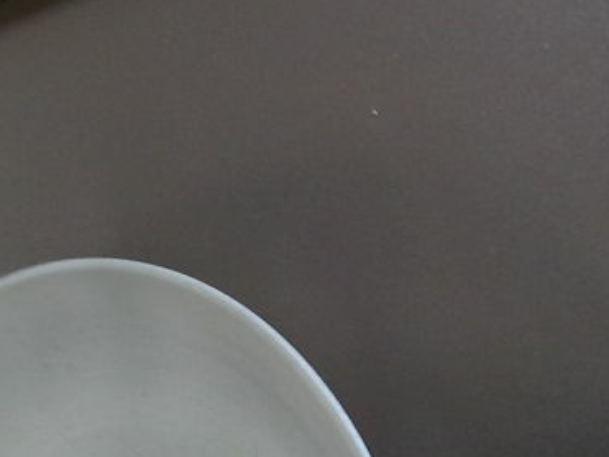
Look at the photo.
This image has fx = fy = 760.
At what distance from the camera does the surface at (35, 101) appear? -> 29.6 cm.
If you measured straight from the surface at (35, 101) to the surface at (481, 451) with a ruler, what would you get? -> 20.8 cm.
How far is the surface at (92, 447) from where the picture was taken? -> 22.6 cm.
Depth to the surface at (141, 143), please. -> 27.3 cm.
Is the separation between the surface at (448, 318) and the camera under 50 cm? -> Yes.
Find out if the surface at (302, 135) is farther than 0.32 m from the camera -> No.
